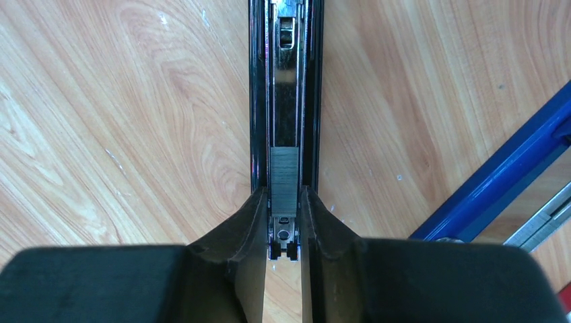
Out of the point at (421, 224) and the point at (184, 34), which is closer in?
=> point at (184, 34)
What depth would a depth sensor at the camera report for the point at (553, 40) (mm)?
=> 132
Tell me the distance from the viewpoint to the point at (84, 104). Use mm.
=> 144
